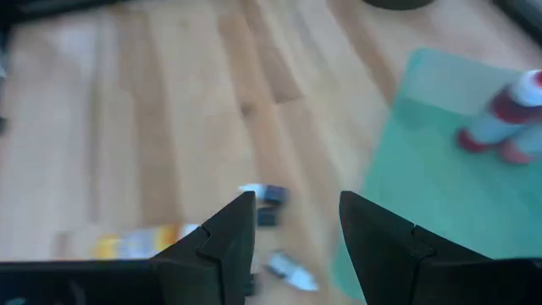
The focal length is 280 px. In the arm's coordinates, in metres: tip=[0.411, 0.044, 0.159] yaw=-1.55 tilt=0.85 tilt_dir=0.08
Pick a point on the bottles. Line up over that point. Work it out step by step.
Bottles: at (500, 123)
Spot straight below the gripper: (293, 257)
Error right in the image ≈ 0.193 m
Error up in the image ≈ 0.108 m
Image right, in the arm's axes = (cos(yaw), sin(yaw)) = (cos(-1.55), sin(-1.55)) = (0.021, -1.000)
Image up, in the arm's axes = (-sin(yaw), cos(yaw)) = (1.000, 0.021)
Move = error right × image right + error up × image up = 0.193 × (0.021, -1.000) + 0.108 × (1.000, 0.021) = (0.112, -0.191) m
Target = tip + move = (0.411, 0.044) + (0.112, -0.191) = (0.523, -0.147) m
Distance to move = √(0.112² + (-0.191)²) = 0.221 m
Already lined up (within 0.02 m)? 0.221 ≥ 0.02, so no
